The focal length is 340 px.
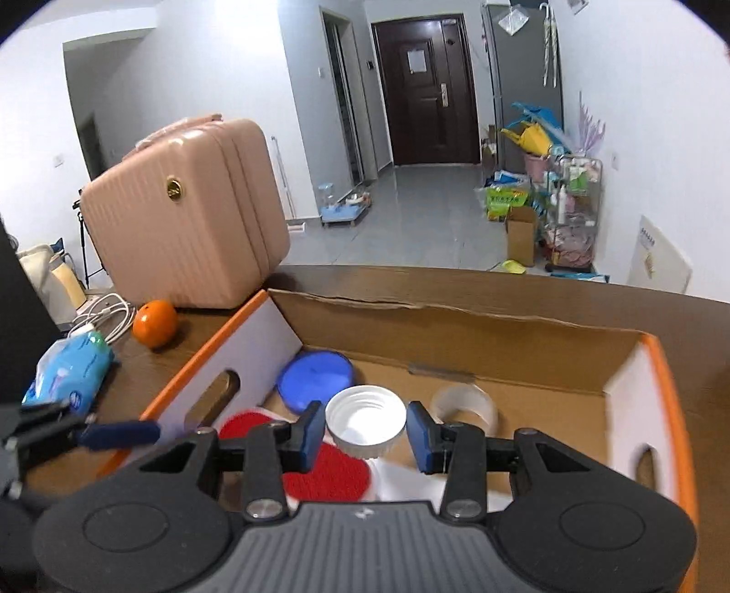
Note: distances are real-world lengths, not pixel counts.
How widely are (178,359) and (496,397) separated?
342 millimetres

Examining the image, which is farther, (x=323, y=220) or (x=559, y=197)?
(x=323, y=220)

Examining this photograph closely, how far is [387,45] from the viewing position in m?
3.137

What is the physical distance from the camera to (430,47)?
3021 millimetres

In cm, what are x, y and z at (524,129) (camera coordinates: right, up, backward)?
(109.3, 138.5, -187.5)

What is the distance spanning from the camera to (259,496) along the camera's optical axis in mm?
60

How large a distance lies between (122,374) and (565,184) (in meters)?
1.841

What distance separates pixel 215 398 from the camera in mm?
245

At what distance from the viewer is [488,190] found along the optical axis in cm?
227.0

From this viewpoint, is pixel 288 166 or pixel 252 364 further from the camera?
pixel 288 166

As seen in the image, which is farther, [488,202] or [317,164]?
[317,164]

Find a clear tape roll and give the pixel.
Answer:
(466,404)

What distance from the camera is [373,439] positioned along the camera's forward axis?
4.85 inches

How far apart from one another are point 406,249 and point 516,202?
2.996ft

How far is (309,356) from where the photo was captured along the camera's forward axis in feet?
0.982

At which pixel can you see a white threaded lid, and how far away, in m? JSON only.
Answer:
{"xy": [366, 422], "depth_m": 0.130}

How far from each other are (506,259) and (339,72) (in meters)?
2.544

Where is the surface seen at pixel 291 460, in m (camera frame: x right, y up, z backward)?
(-0.021, -0.037, -0.090)

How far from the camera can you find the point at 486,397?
221 millimetres
